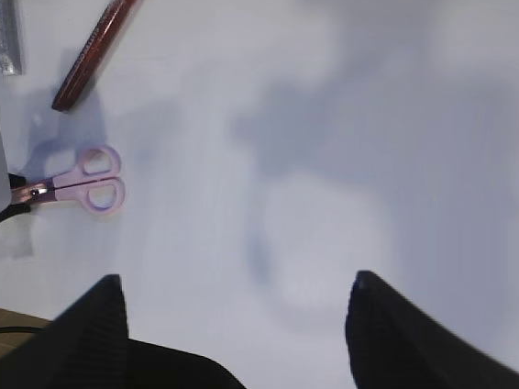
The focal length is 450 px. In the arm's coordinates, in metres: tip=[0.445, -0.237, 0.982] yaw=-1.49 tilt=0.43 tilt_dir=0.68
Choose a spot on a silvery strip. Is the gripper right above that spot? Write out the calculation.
Silvery strip: pixel (3, 28)
Where the gripper would land: (299, 207)
Error right in the picture ≈ -0.230 m
Error up in the picture ≈ 0.134 m
Picture right, in the arm's axes = (cos(yaw), sin(yaw)) = (cos(-1.49), sin(-1.49)) = (0.081, -0.997)
Picture up, in the arm's axes = (-sin(yaw), cos(yaw)) = (0.997, 0.081)
Move = error right × picture right + error up × picture up = -0.230 × (0.081, -0.997) + 0.134 × (0.997, 0.081) = (0.115, 0.240) m
New position = tip + move = (0.445, -0.237) + (0.115, 0.240) = (0.560, 0.003) m
Distance to move = √(0.115² + 0.240²) = 0.266 m
Lined up (within 0.02 m)? 0.266 ≥ 0.02, so no
